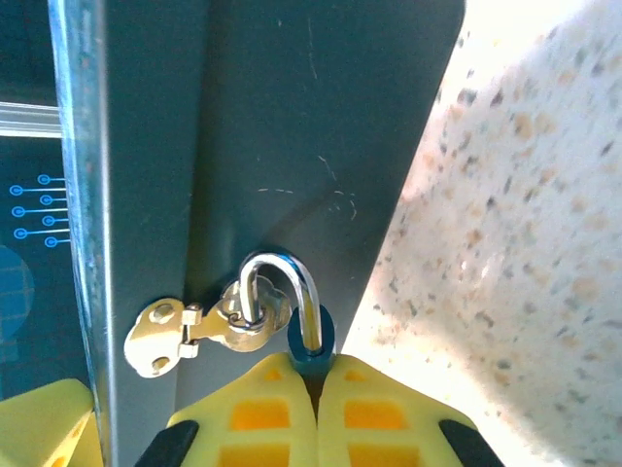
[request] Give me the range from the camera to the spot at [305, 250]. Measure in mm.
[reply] It's roughly 98 mm from the lens.
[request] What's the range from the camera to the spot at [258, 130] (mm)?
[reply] I'd estimate 74 mm.
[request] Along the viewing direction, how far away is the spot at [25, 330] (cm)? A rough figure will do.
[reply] Its depth is about 58 cm.
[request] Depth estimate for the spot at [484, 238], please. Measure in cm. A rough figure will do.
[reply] Estimated at 9 cm.
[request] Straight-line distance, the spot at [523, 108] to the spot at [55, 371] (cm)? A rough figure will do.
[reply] They're about 71 cm apart.
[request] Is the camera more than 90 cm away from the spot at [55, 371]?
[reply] No
